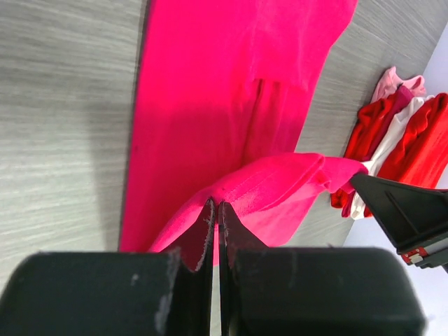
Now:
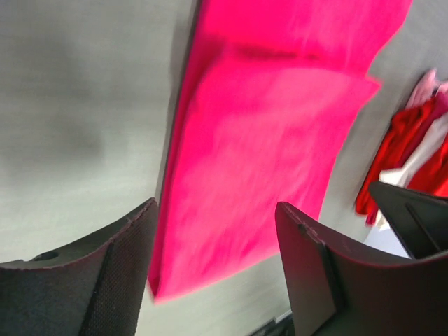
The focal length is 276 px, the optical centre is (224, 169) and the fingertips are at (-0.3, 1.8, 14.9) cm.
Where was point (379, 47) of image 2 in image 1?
[331, 44]
